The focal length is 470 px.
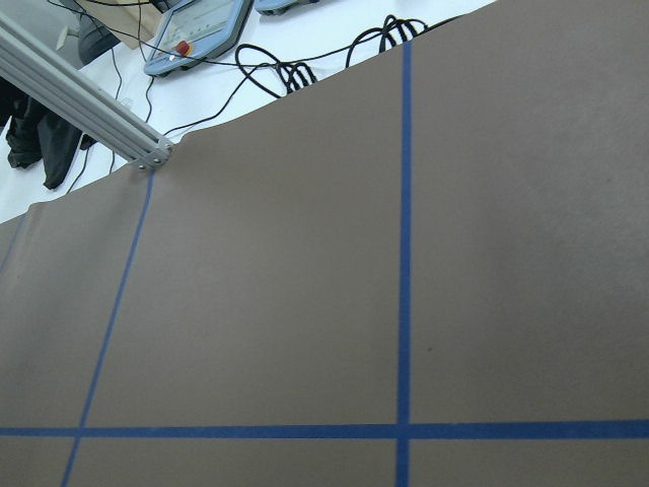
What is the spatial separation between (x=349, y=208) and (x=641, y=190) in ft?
0.78

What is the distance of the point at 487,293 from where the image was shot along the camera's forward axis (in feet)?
1.14

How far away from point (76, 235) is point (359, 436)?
0.60 meters

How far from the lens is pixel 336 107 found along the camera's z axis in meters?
0.54

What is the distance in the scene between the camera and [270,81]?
0.83 meters

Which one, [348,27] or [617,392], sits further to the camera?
[348,27]

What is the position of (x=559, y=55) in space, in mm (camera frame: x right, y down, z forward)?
(202, -161, 402)

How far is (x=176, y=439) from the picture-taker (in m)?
0.45

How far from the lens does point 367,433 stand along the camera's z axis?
34.9 centimetres

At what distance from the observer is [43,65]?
548 mm

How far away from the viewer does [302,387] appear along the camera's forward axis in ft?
1.30

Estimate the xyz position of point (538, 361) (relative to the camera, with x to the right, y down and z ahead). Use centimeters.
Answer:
(14.1, 7.9, 30.8)

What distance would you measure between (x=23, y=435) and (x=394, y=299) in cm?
52.0

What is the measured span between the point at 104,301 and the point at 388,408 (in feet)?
1.43

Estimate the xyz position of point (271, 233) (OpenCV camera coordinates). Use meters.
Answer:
(-0.057, -0.009, 0.502)

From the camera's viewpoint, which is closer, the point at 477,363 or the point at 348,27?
the point at 477,363

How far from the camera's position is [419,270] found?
1.264 ft

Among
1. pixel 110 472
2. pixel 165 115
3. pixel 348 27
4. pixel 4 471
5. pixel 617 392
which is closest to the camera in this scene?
pixel 617 392

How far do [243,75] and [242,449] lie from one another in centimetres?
71.1

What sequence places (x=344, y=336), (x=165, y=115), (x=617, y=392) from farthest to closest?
1. (x=165, y=115)
2. (x=344, y=336)
3. (x=617, y=392)

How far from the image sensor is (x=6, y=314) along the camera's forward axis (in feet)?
2.49

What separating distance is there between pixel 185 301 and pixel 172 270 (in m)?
0.06

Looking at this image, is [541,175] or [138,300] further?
[138,300]
